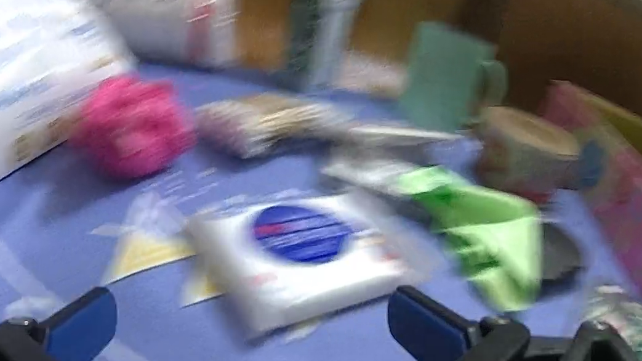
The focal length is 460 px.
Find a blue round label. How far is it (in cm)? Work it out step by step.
Pixel: (304, 255)
Opposite edges: (251, 227), (348, 242)
Size in the image = sqrt((348 - 251)^2 + (242 - 227)^2) = 98 px
Physical size ≈ 4.9 cm
Depth = focal length * physical size / size in the image = 460 * 4.9 / 98 = 23.0 cm
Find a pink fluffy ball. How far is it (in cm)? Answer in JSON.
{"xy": [135, 125], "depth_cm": 23.1}
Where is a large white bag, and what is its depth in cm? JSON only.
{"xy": [2, 69], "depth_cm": 21.5}
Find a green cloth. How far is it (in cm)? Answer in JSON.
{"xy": [489, 240], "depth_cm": 24.6}
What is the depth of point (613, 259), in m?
0.282
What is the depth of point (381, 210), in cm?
27.9
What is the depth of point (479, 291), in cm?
22.9
